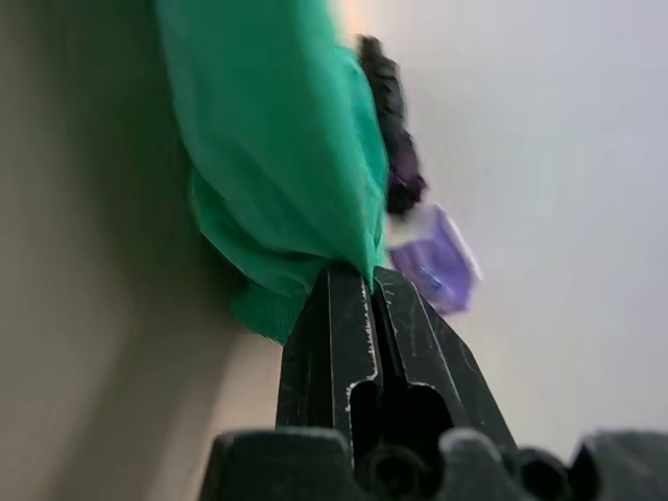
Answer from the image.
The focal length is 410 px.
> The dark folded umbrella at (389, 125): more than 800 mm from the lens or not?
No.
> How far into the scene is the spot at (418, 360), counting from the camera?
~61 mm.
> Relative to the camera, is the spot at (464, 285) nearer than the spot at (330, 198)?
No.
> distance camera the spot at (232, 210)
~103 mm.
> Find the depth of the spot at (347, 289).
~73 mm.
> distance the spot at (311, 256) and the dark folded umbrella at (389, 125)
~485 mm.
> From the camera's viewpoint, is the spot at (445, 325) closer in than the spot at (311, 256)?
Yes.
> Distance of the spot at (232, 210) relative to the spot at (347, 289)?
~44 mm.
